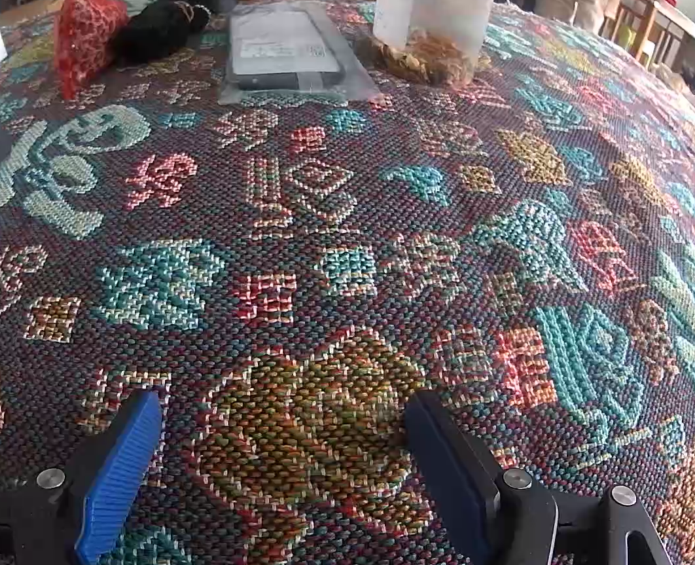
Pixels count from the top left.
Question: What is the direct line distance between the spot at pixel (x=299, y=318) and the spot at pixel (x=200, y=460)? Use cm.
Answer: 5.8 centimetres

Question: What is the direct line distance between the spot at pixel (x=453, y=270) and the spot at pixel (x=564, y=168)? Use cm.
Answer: 13.3 centimetres

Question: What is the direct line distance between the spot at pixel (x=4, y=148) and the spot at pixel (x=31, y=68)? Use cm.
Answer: 27.6 centimetres

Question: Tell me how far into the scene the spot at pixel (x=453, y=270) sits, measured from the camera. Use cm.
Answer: 15.8 centimetres

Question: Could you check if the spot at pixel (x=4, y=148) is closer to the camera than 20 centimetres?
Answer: yes

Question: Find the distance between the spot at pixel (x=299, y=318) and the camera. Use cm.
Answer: 13.7 centimetres

